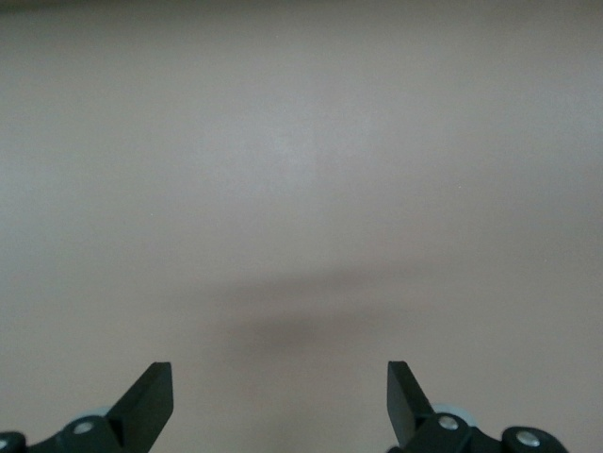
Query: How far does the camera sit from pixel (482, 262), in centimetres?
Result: Maybe 59.0 cm.
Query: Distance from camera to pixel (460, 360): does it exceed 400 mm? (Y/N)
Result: Y.
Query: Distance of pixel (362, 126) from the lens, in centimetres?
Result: It's 56.3 cm away.
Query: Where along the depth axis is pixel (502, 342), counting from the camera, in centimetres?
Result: I'd say 60.3 cm.
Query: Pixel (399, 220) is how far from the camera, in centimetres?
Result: 58.1 cm, roughly.
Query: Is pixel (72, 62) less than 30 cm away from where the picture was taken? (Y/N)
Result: N.
